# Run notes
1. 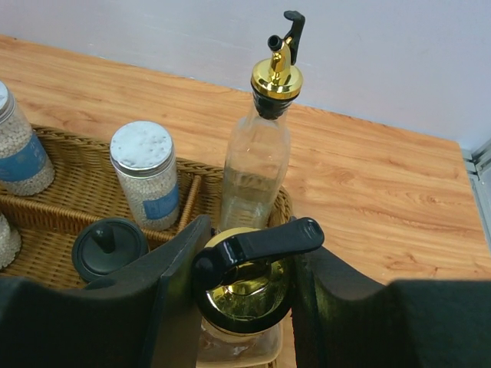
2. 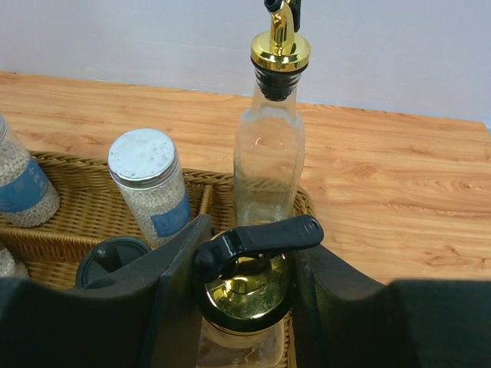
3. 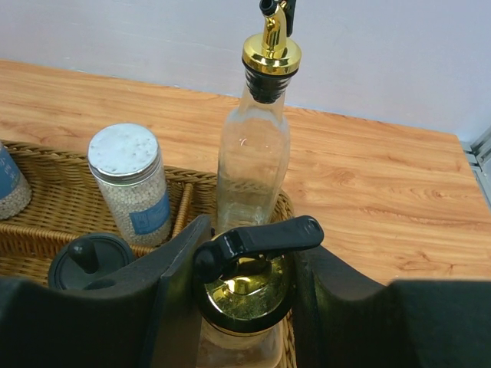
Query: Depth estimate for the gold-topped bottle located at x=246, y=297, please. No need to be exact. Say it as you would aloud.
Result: eleven centimetres
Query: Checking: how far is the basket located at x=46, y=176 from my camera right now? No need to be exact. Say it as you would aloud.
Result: forty-one centimetres
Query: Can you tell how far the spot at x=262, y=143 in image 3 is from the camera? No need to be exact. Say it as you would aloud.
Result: twenty-four centimetres
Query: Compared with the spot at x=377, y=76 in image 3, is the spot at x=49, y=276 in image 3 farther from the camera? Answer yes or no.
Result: no
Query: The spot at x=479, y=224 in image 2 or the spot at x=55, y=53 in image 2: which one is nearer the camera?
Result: the spot at x=479, y=224 in image 2
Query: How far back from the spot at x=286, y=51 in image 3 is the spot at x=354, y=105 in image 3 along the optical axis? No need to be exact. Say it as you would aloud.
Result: thirty-eight centimetres
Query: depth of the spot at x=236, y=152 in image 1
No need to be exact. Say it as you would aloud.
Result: twenty-eight centimetres
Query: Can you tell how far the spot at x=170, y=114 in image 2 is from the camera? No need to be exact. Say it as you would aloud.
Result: fifty-four centimetres
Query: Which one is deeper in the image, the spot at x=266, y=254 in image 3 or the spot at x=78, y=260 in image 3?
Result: the spot at x=78, y=260 in image 3
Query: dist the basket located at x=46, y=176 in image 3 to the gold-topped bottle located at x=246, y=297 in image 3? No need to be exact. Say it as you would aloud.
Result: thirty-nine centimetres
